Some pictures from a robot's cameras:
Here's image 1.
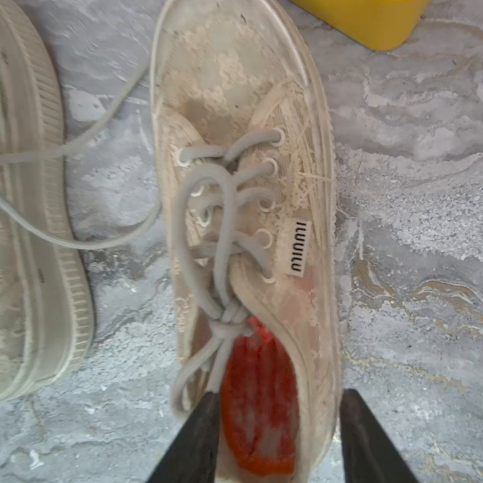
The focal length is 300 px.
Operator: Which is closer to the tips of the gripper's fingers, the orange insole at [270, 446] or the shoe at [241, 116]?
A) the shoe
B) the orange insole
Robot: B
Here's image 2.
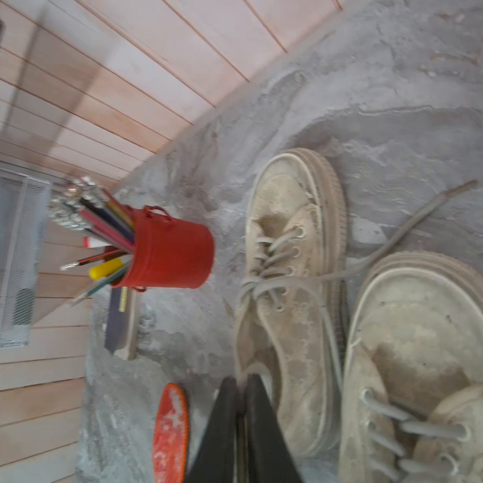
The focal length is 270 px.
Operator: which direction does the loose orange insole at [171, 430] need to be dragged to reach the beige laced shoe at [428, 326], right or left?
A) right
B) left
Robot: A
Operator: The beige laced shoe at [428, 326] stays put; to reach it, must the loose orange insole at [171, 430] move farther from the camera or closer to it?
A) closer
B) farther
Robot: A
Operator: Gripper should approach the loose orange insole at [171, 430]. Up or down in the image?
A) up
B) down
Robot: B
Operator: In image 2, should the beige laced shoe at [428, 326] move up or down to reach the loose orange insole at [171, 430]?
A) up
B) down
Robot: B
